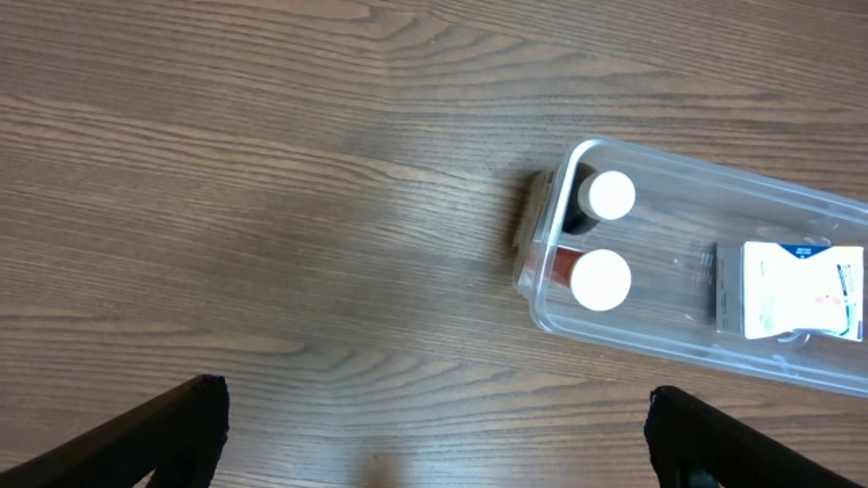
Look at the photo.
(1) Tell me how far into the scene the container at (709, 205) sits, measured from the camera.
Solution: Looks like 0.396 m.
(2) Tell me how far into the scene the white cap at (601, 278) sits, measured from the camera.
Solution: Looks like 0.246 m.
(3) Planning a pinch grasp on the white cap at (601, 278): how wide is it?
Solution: I'd say 0.034 m.
